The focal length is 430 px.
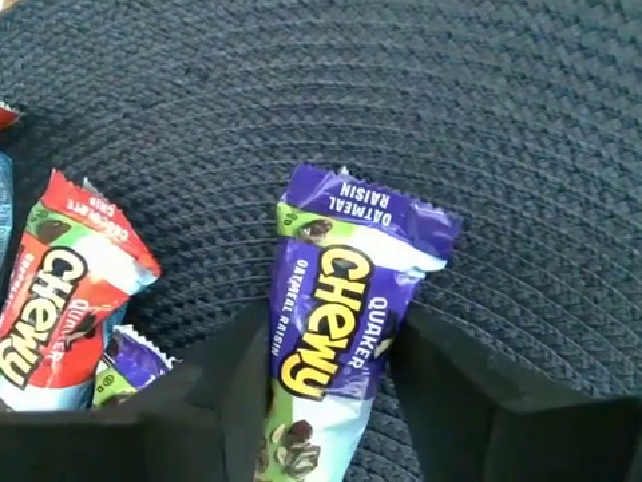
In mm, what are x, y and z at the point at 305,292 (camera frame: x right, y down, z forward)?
(-3, 11, 92)

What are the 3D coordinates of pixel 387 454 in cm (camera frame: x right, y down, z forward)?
(1.7, 5.6, 11.6)

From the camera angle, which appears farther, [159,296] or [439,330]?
[159,296]

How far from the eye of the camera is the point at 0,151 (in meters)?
0.116

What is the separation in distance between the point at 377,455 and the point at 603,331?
63mm

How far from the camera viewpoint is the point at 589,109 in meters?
0.102

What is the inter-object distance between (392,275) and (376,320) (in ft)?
0.033

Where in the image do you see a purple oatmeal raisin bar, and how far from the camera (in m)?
(336, 322), 0.092 m

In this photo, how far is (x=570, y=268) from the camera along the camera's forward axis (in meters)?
0.106

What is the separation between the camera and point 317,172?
0.312 ft

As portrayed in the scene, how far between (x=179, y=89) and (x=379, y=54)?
5.2 cm

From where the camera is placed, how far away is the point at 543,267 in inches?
4.20

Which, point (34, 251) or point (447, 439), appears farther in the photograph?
point (34, 251)

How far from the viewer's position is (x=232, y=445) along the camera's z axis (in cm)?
6.2

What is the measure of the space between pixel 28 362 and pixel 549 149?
0.136m

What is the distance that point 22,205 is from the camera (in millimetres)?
120

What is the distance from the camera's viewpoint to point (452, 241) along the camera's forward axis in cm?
9.2
